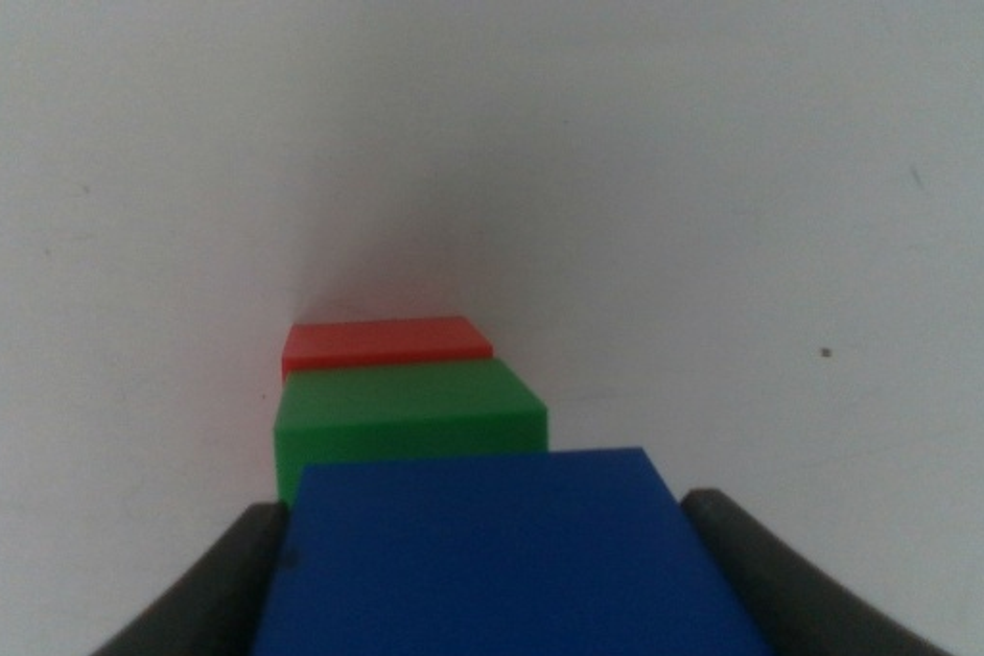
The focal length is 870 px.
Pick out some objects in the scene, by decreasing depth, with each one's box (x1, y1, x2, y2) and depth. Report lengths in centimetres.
1. red block: [282, 316, 493, 380]; 22.6 cm
2. green block: [274, 359, 549, 504]; 18.1 cm

